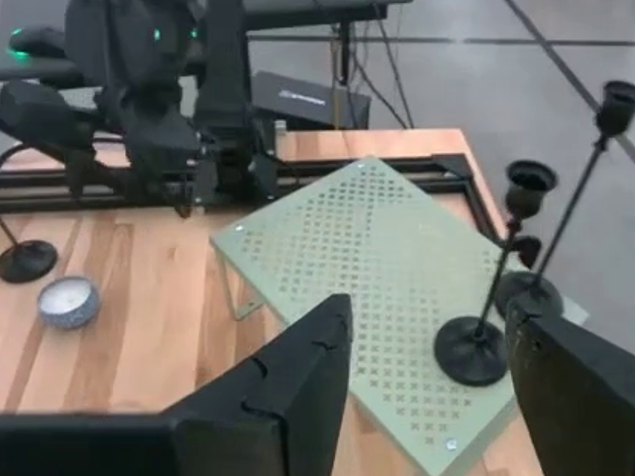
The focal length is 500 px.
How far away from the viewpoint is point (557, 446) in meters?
0.078

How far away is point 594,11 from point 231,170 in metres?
3.740

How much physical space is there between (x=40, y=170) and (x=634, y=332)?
176.4cm

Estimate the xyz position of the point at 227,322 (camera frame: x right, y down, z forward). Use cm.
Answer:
(-11.1, 10.5, 64.6)

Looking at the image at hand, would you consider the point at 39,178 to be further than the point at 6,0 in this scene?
No

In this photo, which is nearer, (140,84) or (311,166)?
(140,84)

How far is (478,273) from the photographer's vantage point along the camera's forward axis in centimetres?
49.7

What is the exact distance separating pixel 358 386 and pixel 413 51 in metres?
2.803

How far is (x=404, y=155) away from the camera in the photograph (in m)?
0.865

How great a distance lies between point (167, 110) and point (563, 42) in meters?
3.306

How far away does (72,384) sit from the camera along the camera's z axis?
0.591m

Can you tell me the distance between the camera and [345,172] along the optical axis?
60.5 centimetres

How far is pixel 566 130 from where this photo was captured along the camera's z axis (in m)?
2.363

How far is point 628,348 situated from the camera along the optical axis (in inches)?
61.36

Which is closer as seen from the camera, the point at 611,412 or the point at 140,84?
the point at 611,412

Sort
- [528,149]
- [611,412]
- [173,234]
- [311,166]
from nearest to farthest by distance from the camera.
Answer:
[611,412]
[173,234]
[311,166]
[528,149]

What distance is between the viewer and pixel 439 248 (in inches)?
20.53

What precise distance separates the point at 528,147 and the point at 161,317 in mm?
2088

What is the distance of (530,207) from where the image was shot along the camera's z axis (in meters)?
0.297

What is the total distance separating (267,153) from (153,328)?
1.058ft

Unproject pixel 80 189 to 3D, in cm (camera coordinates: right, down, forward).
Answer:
(-22.9, -4.8, 51.8)

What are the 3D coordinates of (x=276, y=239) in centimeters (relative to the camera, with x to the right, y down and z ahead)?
(-4.1, 0.1, 53.1)

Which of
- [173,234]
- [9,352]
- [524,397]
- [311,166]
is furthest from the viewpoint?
[311,166]
